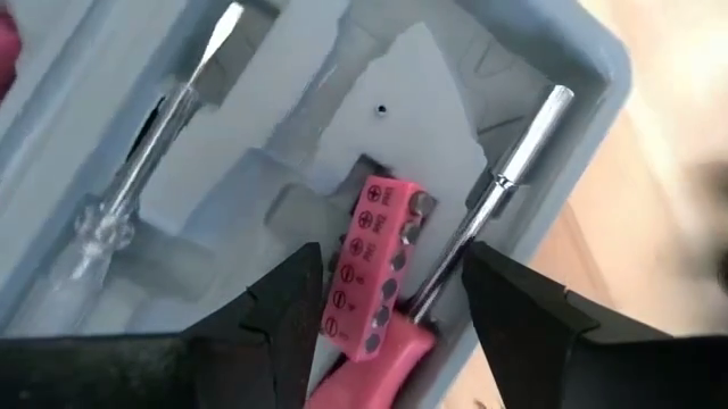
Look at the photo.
**What depth does the camera see the metal shaft at (509, 169) at (mm)?**
111

**Grasp planning: width of the red bit holder at (395, 203) (mm)?**
19

**Camera-to-red bit holder at (395, 203) range (mm)?**
102

